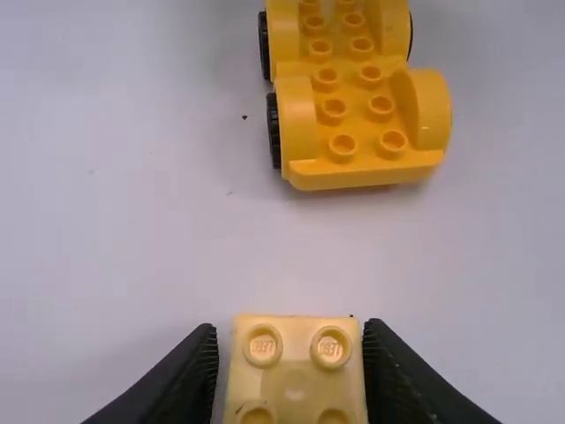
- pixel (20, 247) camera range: 116 millimetres.
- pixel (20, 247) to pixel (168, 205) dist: 50 millimetres.
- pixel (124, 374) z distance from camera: 97 millimetres.
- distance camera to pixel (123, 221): 121 millimetres.
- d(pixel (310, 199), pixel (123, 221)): 67 millimetres.
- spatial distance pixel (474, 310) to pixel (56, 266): 136 millimetres.
